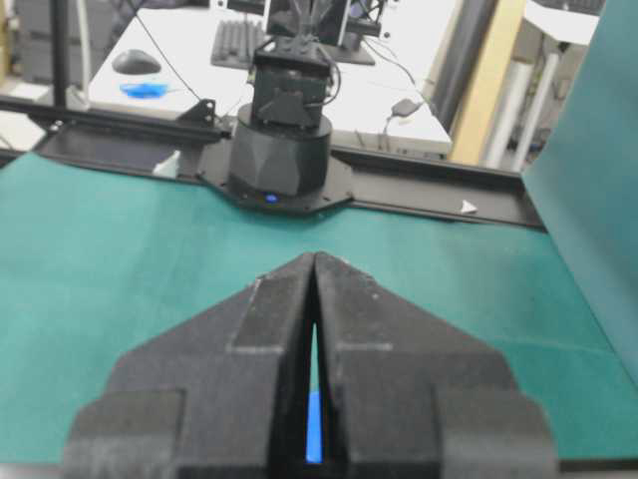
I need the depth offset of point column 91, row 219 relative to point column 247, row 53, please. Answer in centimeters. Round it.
-61 cm.
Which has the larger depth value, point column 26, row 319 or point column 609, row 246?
Point column 609, row 246.
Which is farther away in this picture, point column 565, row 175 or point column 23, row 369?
Point column 565, row 175.
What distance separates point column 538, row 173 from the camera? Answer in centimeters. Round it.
87 cm.
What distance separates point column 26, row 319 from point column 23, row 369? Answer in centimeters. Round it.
6 cm.
